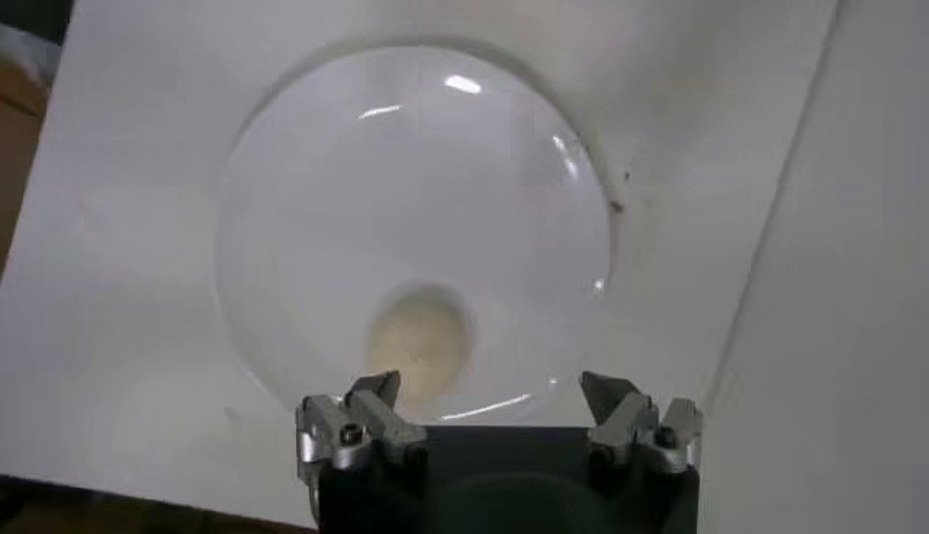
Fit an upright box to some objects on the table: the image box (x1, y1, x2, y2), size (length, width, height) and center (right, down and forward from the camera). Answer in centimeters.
- white plate: [216, 46, 611, 422]; [30.2, 28.6, 3.0]; [-2.9, -1.8, 38.3] cm

